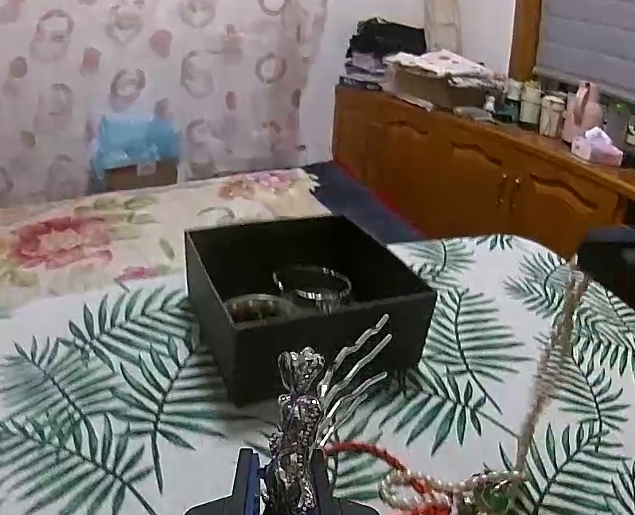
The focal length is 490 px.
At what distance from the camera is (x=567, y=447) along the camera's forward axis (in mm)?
255

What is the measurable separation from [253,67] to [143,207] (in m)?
1.120

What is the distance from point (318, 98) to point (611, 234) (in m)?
2.299

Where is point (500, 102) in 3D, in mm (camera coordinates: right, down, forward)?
(739, -649, 1833)

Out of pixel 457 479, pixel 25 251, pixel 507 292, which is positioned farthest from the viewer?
pixel 25 251

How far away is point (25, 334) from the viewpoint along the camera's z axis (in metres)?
0.301

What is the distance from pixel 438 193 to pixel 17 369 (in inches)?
68.68

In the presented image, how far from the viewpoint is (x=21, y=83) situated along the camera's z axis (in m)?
1.654

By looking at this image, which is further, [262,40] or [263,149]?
[263,149]

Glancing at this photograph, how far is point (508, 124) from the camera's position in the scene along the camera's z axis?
175.1 cm

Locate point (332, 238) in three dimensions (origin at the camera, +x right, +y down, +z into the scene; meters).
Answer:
(0.012, -0.015, 0.385)

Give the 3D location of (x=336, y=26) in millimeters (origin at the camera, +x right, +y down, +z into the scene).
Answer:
(110, -1143, 2218)

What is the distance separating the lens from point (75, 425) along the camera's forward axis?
0.236 metres

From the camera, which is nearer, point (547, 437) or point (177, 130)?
point (547, 437)

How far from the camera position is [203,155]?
2168 millimetres

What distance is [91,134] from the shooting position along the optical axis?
1.906 m

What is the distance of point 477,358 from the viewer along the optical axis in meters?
0.327

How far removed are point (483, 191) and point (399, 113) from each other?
1.829ft

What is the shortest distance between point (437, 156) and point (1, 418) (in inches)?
70.58

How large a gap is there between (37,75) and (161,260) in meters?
1.294

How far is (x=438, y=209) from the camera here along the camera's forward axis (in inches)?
73.11

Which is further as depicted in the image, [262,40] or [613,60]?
[262,40]

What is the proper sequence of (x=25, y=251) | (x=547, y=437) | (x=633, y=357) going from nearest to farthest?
(x=547, y=437) → (x=633, y=357) → (x=25, y=251)
